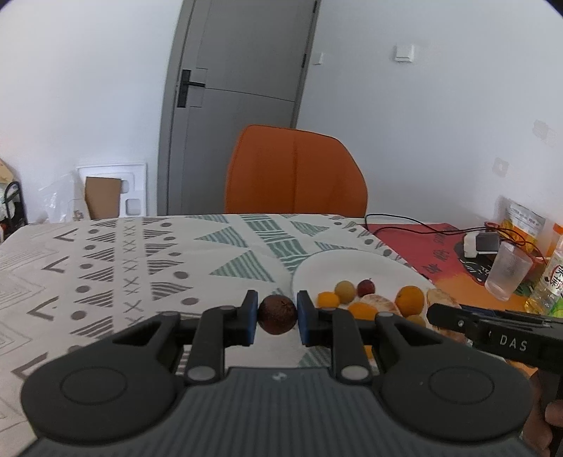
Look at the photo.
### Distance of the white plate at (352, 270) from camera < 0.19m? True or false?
False

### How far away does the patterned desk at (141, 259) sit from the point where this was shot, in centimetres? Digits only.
30

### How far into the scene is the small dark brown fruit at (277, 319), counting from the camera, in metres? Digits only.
0.13

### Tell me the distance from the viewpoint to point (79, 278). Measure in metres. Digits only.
0.24

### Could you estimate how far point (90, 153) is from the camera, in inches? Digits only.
47

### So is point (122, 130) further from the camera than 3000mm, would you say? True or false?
False

